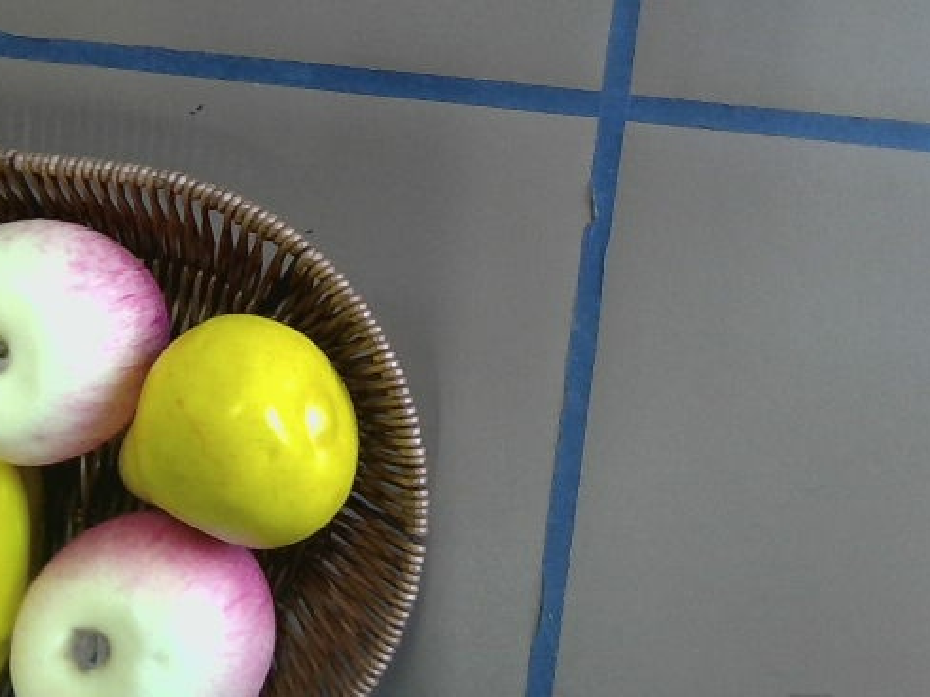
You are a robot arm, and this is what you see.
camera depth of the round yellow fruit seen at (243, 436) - 25.3 cm
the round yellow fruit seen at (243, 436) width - 7.1 cm
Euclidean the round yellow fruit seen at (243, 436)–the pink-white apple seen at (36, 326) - 7.1 cm
